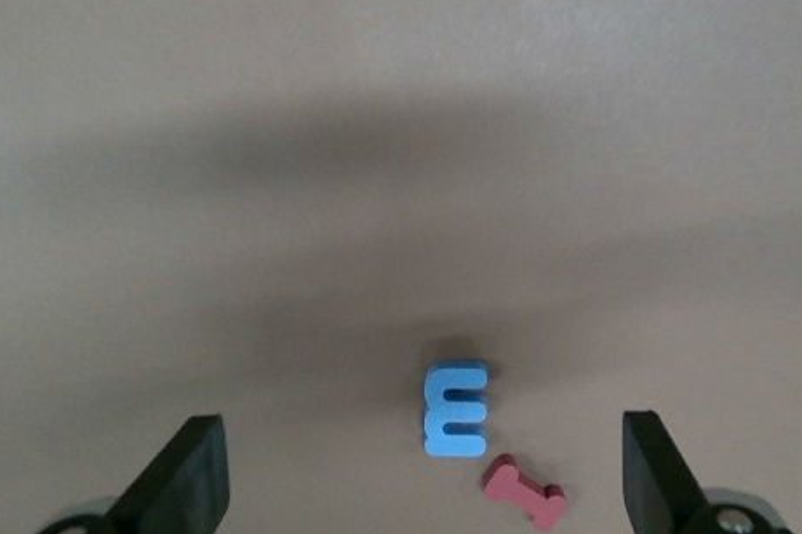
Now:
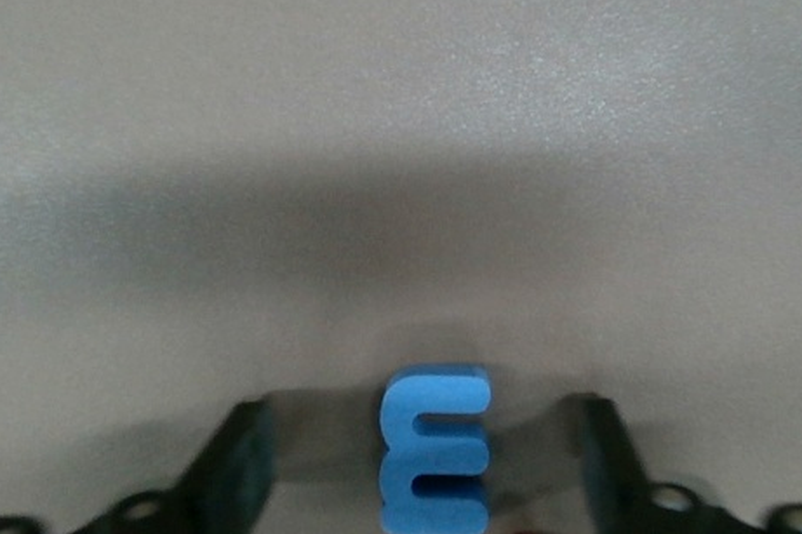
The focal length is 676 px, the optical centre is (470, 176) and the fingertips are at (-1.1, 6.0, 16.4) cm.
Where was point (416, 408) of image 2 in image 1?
[445, 386]
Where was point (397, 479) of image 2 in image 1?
[434, 424]
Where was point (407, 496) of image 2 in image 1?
[441, 434]
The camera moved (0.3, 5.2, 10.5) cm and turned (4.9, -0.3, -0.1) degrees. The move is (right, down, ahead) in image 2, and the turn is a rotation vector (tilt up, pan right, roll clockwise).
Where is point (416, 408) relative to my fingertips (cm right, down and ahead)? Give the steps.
In image 1: (445, 386)
Lens distortion: small
Without the rotation = (445, 386) rotated by (-4.9, 0.3, 0.1) degrees = (447, 451)
Shift in y = 451 - 408 = 43 px
Pixels from centre = 451 - 176 = 275 px
Depth = (focal length × move down - pixels from centre × move ahead) / shift = (676 × 5.2 - 275 × 10.5) / 43 = (3515.2 - 2887.5) / 43 = 627.7 / 43 = 14.6 cm
Right of the camera = (x - centre x) × depth / focal length = (416 - 470) × 14.6 / 676 = -1.2 cm
Down from the camera = (y - centre y) × depth / focal length = (408 - 176) × 14.6 / 676 = 5.0 cm
From the fingertips = (right, down, depth) - fingertips = (-1.2, 5.0, 14.6) - (-1.1, 6.0, 16.4) = (-0.1, -1.0, -1.8) cm
If I closed now, would that point be between the fingertips? maybe
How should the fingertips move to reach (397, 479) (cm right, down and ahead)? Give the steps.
In image 1: (434, 424)
Lens distortion: small
Without the rotation = (434, 424) rotated by (-4.9, 0.3, 0.1) degrees = (436, 492)
Shift in x = 436 - 397 = 39 px
Pixels from centre = 436 - 470 = -34 px
Depth = (focal length × move right - pixels from centre × move ahead) / shift = (676 × 0.3 - (-34) × 10.5) / 39 = (202.8 - (-357)) / 39 = 559.8 / 39 = 14.4 cm
Right of the camera = (x - centre x) × depth / focal length = (397 - 470) × 14.4 / 676 = -1.6 cm
Down from the camera = (y - centre y) × depth / focal length = (479 - 176) × 14.4 / 676 = 6.5 cm
From the fingertips = (right, down, depth) - fingertips = (-1.6, 6.5, 14.4) - (-1.1, 6.0, 16.4) = (-0.5, 0.5, -2.0) cm
If I closed now, would that point be between the fingertips? yes
